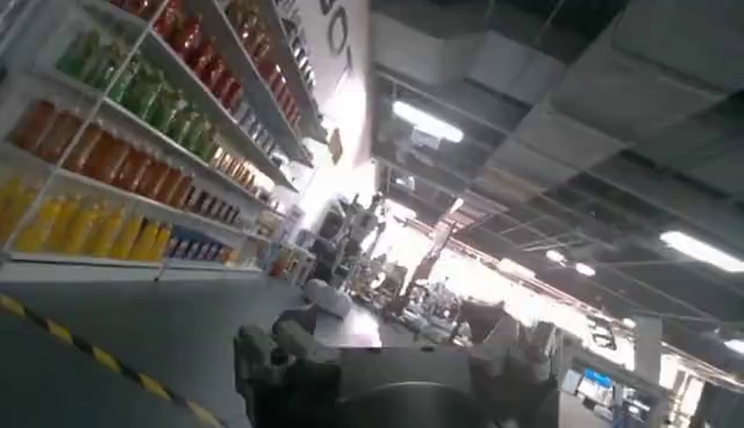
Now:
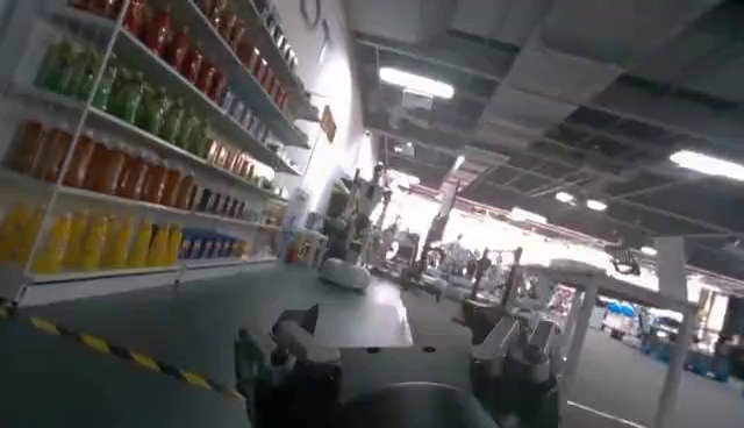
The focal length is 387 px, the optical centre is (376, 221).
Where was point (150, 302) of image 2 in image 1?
[124, 297]
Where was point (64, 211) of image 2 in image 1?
[58, 192]
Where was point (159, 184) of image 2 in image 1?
[158, 180]
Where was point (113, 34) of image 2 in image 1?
[142, 33]
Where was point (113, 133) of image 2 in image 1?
[122, 125]
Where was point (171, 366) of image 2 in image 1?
[132, 368]
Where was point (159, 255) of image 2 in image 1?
[144, 250]
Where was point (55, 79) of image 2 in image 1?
[77, 66]
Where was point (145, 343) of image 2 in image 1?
[110, 340]
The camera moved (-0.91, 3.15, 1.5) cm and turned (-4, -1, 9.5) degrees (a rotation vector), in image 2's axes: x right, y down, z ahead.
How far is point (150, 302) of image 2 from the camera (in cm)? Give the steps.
Same point in image 1: (124, 297)
Lens distortion: small
With the camera's turn undone = (124, 297) rotated by (4, 1, -9.5) degrees = (150, 308)
Parallax in y = 308 - 302 = 6 px, too small to triangulate
Estimated depth ≈ 191.4 cm
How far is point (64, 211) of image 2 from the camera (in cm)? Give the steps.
Same point in image 1: (58, 192)
Lens distortion: small
With the camera's turn undone = (58, 192) rotated by (4, 1, -9.5) degrees = (66, 217)
Parallax in y = 217 - 211 = 6 px, too small to triangulate
Estimated depth ≈ 155.4 cm
